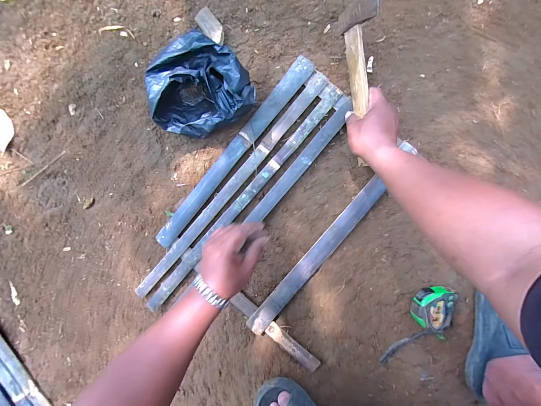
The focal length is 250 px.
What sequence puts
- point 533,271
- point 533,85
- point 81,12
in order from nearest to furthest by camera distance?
point 533,271 → point 533,85 → point 81,12

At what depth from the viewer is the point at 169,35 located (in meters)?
0.51

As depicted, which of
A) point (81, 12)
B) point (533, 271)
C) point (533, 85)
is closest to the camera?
point (533, 271)

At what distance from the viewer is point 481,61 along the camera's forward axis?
469 mm

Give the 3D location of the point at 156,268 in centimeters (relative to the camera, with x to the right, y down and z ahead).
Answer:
(-24.3, 13.9, 52.4)

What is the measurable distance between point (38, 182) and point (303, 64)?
2.074 ft

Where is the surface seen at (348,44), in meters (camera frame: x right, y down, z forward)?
(0.138, -0.278, 0.432)

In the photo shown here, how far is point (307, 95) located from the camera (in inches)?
18.52

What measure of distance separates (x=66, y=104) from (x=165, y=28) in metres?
0.28

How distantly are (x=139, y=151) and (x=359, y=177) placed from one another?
0.47 metres

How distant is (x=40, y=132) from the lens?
1.819 feet

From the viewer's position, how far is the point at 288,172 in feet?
1.58

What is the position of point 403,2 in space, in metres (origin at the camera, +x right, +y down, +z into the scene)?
(0.253, -0.383, 0.468)

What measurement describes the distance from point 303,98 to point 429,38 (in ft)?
0.89

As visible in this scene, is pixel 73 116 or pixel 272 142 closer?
pixel 272 142

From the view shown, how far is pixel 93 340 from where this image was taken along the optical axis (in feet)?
1.81

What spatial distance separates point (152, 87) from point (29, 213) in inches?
16.63

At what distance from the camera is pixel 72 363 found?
0.56 meters

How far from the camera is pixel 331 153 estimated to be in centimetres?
49.0

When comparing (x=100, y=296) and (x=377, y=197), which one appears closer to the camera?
(x=377, y=197)

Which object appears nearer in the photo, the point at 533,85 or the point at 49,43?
the point at 533,85

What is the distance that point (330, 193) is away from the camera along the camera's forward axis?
0.49 meters

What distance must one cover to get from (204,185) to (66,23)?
1.532ft
